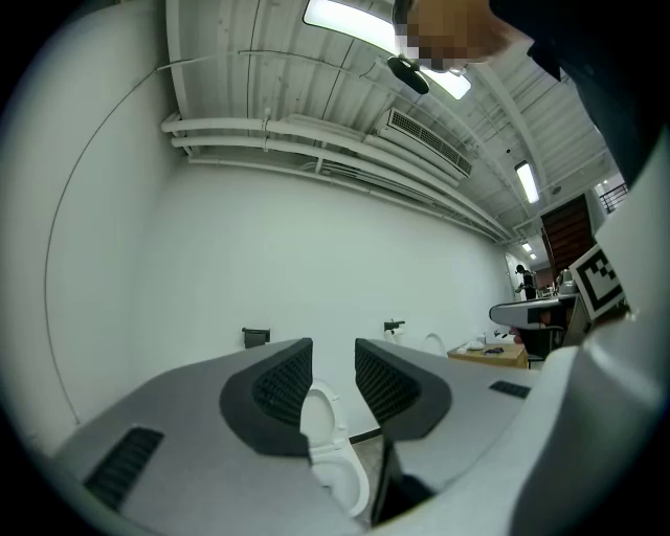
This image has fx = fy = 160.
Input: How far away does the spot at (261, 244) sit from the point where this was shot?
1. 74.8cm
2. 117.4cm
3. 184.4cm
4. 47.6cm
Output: 2. 117.4cm
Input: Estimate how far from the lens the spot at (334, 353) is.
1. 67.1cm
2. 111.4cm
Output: 2. 111.4cm
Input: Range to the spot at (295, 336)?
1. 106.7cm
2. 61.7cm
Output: 1. 106.7cm
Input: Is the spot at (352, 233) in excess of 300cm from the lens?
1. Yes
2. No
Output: 2. No
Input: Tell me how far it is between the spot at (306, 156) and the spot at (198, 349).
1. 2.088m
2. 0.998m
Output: 1. 2.088m
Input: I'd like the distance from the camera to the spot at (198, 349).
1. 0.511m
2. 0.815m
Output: 2. 0.815m
